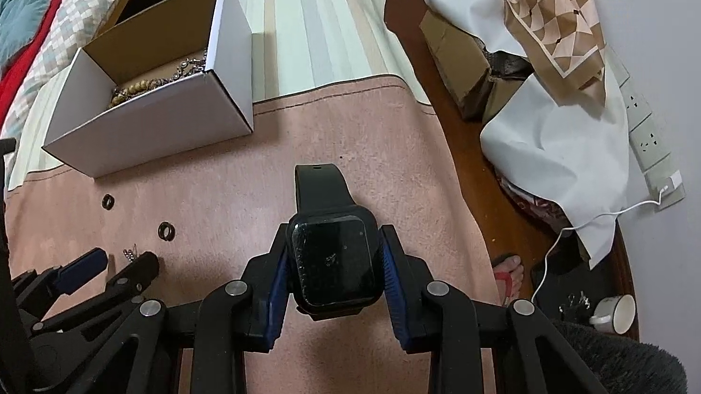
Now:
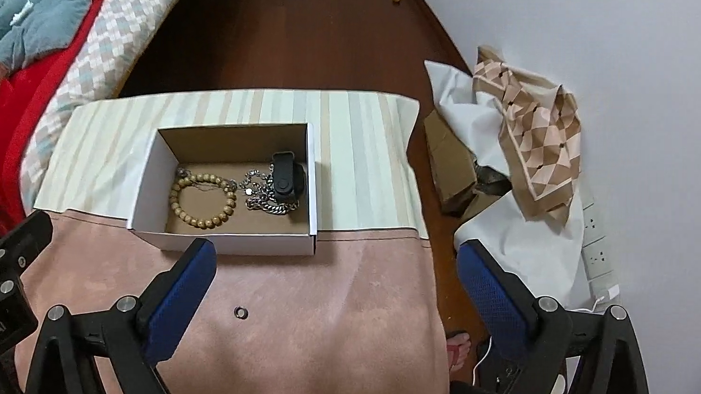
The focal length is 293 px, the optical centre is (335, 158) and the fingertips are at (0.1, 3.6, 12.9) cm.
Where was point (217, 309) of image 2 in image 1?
[143, 235]
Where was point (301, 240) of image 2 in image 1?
[202, 83]
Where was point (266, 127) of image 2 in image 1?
out of view
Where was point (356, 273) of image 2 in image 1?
[316, 142]
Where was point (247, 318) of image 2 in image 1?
[174, 237]
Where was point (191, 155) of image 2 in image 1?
[123, 69]
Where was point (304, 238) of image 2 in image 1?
[204, 77]
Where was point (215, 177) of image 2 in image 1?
[146, 81]
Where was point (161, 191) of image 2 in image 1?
[89, 109]
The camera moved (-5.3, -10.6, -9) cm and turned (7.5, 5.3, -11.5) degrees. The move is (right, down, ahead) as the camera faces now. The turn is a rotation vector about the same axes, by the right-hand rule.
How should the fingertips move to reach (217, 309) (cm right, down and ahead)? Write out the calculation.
Match in image 1: (143, 235)
Lens distortion: too large to triangulate
Estimated depth ≈ 25.2 cm
Right of the camera ≈ -12.0 cm
Down from the camera ≈ 15.4 cm
From the fingertips = (right, down, depth) − fingertips = (-12.0, 15.4, 25.2) − (0.1, 3.6, 12.9) = (-12.1, 11.8, 12.3) cm
Between the fingers? no
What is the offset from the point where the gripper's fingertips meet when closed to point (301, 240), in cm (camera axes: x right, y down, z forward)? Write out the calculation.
Match in image 1: (202, 83)
Lens distortion: large, but it mostly cancels out here
Corrected for the turn = (202, 83) rotated by (-7.5, -5.3, 11.5) degrees = (187, 92)
Shift in y = 92 − 240 = -148 px
Pixels from centre = 92 − 158 = -66 px
Depth = (focal length × move down − pixels from centre × move ahead) ÷ shift = (293 × (-10.6) − (-66) × (-9)) ÷ (-148) = (-3105.8 − 594) ÷ (-148) = -3699.8 ÷ (-148) = 25.0 cm
Right of the camera ≈ -3.1 cm
Down from the camera ≈ 7.3 cm
From the fingertips = (right, down, depth) − fingertips = (-3.1, 7.3, 25.0) − (0.1, 3.6, 12.9) = (-3.2, 3.7, 12.1) cm
Between the fingers? no
